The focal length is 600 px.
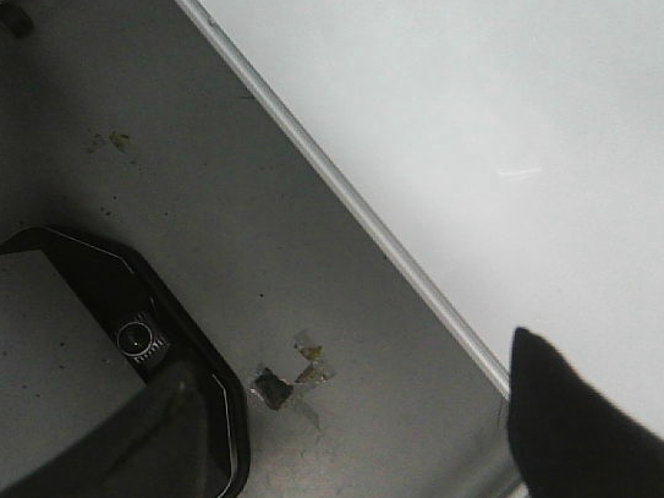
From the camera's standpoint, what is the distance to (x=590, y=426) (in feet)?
0.274

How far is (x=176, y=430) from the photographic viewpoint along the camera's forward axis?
9.9 cm

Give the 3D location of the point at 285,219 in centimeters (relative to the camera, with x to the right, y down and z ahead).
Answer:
(-7.6, -4.8, 98.9)

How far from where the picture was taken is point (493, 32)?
307 millimetres

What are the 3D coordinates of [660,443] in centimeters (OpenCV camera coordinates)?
(4.3, 2.5, 7.8)

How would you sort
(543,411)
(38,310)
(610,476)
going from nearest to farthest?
1. (610,476)
2. (543,411)
3. (38,310)

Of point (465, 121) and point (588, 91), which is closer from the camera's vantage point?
point (588, 91)

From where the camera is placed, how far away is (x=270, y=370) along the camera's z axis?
955 millimetres

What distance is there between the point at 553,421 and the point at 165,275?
0.921 meters

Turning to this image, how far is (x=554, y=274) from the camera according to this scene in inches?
13.74

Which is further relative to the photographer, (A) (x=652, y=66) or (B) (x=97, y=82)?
(B) (x=97, y=82)

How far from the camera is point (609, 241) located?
31.7 centimetres

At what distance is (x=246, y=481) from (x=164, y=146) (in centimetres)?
54.1

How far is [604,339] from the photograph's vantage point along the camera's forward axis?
0.348 m

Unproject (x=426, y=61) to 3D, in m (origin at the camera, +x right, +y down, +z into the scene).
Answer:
(0.054, -0.108, 0.343)

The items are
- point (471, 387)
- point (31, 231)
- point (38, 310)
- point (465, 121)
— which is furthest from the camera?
point (471, 387)

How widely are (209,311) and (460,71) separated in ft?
2.340

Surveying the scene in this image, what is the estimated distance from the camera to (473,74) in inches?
12.81

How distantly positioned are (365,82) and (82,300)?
61.9cm

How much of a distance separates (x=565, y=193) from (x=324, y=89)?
0.174 meters

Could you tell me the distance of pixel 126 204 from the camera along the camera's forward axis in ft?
3.208

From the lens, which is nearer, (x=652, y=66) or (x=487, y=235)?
(x=652, y=66)

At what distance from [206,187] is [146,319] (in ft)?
0.829
